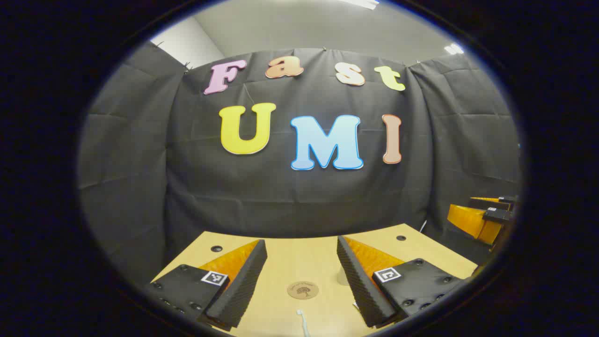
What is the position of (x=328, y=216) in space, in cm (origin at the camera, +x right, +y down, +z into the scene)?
(16.5, 29.2, 83.1)

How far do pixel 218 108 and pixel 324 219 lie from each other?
1062 millimetres

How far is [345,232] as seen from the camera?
0.83 meters

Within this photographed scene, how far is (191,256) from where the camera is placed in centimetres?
38.9

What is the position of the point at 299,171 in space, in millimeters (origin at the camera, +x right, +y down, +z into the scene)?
(-4, -6, 832)

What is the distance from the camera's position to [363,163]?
0.83m

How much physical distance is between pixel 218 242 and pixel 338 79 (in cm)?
125.5

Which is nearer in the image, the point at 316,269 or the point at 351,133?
the point at 316,269

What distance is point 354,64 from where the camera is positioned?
2.553ft

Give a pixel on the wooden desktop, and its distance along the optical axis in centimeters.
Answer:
(299, 262), 47.4 centimeters

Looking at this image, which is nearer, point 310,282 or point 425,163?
point 310,282

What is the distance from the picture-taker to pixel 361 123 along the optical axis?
814mm

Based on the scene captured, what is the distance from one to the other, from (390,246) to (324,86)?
1.06 m

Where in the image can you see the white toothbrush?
(304,322)

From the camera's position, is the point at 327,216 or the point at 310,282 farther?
the point at 327,216

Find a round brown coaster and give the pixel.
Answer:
[303, 290]

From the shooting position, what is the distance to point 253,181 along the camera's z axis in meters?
0.82

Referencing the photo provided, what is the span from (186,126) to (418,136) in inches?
65.81

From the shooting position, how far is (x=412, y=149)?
82.4 centimetres

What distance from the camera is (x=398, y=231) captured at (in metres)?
0.60
